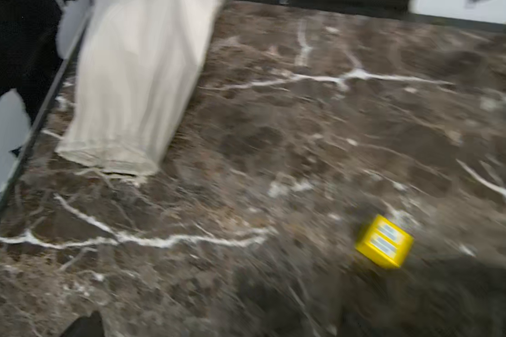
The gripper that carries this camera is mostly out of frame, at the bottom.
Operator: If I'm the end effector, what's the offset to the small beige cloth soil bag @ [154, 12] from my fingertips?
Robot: 61 mm to the left, then 70 mm up, then 260 mm forward
